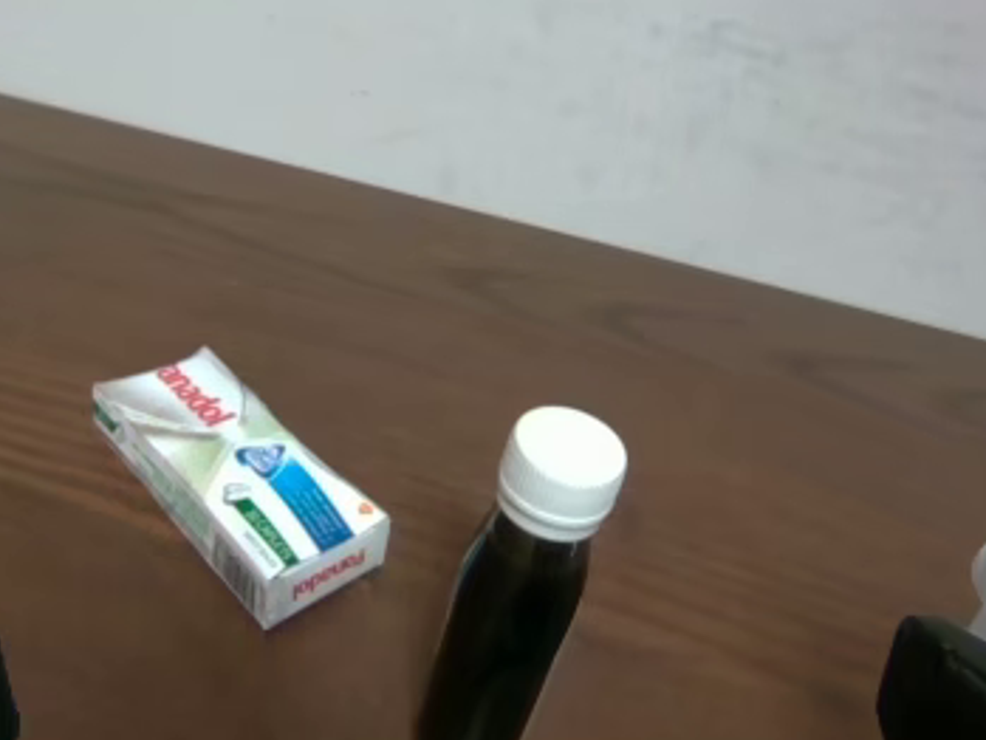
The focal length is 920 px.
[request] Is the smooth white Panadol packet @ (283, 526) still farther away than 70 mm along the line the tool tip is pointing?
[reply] yep
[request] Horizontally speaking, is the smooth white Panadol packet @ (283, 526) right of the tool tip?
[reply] nope
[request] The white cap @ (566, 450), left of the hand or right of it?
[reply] right
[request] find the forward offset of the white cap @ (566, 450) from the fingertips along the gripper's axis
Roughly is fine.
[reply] 12 cm
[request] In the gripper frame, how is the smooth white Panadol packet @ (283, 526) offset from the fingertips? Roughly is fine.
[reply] left by 4 cm / down by 11 cm / forward by 17 cm
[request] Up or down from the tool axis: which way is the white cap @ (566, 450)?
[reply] down
